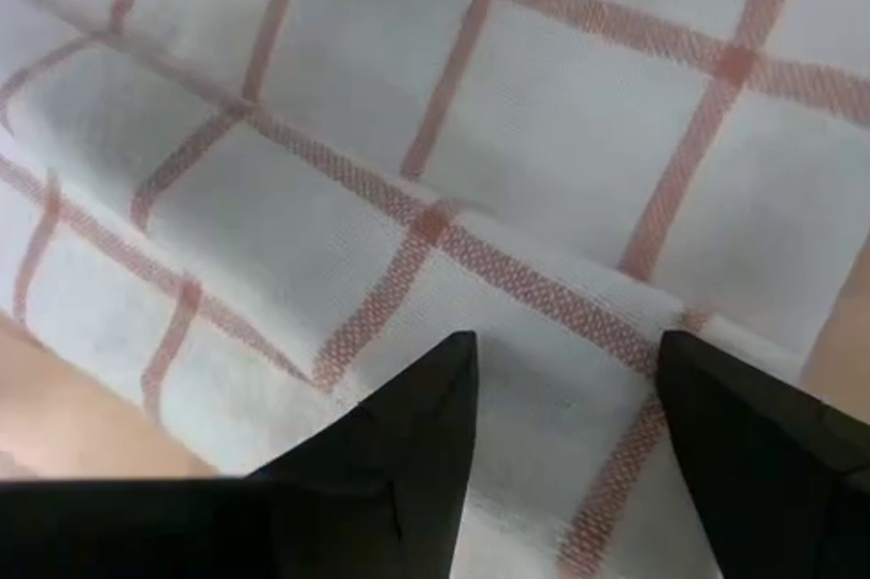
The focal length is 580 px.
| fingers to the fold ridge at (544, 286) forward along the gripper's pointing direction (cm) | 1.1 |
